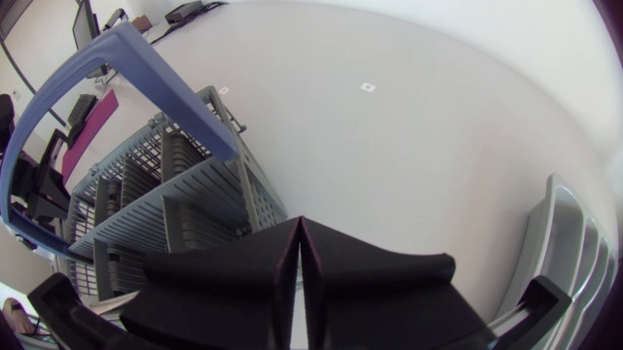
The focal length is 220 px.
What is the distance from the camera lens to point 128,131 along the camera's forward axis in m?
0.373

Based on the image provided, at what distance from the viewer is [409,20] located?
0.382 metres

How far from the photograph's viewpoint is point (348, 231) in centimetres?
20.1

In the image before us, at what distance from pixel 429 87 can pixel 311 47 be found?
220mm

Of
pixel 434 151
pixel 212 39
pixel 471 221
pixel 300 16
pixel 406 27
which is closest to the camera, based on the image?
pixel 471 221

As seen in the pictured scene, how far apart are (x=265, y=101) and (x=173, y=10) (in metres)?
1.006

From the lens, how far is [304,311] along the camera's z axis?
6.63 inches

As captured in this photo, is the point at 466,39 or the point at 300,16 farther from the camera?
the point at 300,16

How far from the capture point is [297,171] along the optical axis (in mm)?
244

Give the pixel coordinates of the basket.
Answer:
(166,195)

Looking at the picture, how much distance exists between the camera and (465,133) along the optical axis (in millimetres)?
224

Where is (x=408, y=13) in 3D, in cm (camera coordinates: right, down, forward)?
(23.7, -33.8, 36.9)

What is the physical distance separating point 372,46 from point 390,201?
0.285 meters

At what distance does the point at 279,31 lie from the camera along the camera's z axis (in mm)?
429

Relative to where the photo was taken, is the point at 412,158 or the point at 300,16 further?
the point at 300,16

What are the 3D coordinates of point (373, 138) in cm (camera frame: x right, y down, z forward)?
(8.2, -2.9, 24.7)

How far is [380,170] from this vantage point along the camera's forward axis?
8.88 inches

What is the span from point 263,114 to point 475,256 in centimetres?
31.4
